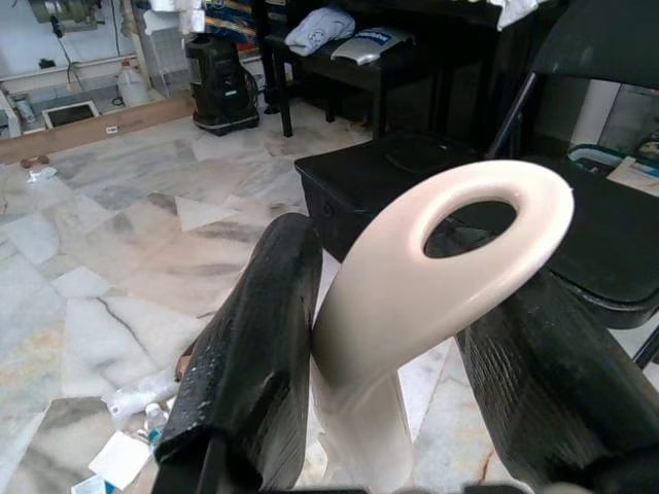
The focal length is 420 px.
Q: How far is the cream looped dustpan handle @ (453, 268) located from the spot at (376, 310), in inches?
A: About 0.6 inches apart.
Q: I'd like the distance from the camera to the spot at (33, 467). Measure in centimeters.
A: The camera is 82.9 centimeters from the spot at (33, 467).
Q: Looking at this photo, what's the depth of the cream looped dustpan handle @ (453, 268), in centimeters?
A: Estimated at 6.3 centimeters.
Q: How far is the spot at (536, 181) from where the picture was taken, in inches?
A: Roughly 2.7 inches from the viewpoint.
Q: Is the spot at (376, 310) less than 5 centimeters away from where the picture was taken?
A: No.
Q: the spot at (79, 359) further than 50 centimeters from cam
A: Yes.
